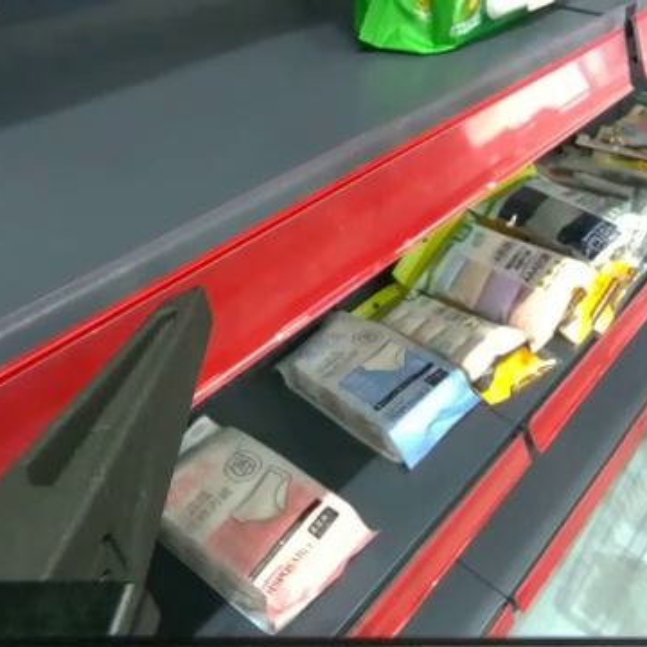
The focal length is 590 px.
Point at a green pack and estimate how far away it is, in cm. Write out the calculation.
Location: (419, 27)
Edge pixels: (356, 26), (504, 26)
Span in the image = 504 - 356 = 148 px
True span ≈ 8.7 cm
Depth = focal length * true span / span in the image = 590 * 8.7 / 148 = 34.7 cm
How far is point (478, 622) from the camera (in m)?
0.88
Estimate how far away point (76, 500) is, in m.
0.08
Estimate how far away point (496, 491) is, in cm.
63.4
